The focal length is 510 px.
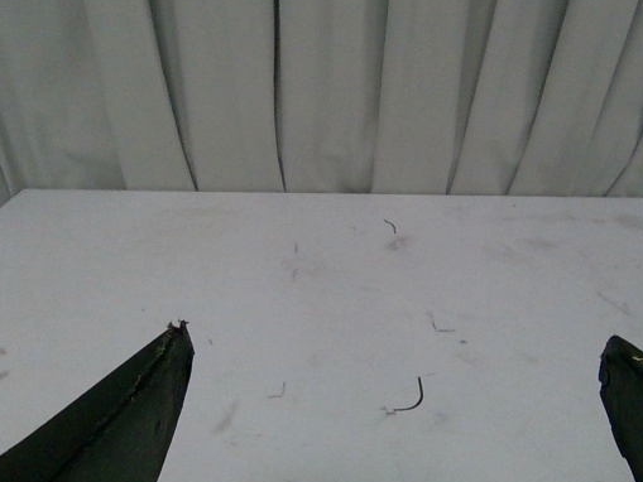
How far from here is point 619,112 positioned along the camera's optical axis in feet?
1.988

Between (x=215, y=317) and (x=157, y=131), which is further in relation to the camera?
(x=157, y=131)

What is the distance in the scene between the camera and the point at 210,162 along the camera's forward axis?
0.669 meters

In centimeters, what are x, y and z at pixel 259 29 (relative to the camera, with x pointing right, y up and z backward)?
(-6.9, 23.5, -55.4)

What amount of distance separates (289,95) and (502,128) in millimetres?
271

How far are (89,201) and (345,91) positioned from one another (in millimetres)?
374

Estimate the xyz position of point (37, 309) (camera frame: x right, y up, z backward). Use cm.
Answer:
(-27.8, -6.7, -50.6)

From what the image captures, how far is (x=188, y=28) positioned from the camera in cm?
55.7

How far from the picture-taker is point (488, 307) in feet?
1.649

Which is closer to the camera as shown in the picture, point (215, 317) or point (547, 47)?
point (215, 317)

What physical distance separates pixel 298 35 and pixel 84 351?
15.34 inches

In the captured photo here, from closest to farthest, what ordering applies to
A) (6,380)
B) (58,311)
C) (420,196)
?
(6,380)
(58,311)
(420,196)

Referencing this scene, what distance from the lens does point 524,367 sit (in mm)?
435

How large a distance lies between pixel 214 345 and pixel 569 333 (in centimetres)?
33.3

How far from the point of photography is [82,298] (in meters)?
0.520

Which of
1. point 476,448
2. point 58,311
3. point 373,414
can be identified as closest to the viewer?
point 476,448

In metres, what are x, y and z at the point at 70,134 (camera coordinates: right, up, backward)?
(-0.321, 0.137, -0.652)

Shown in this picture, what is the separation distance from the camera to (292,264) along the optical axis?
22.29 inches

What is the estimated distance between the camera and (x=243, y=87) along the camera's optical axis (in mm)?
598

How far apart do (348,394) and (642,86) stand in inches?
20.09

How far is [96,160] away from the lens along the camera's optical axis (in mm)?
677

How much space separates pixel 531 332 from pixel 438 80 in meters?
0.305

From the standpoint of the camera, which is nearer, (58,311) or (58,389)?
(58,389)
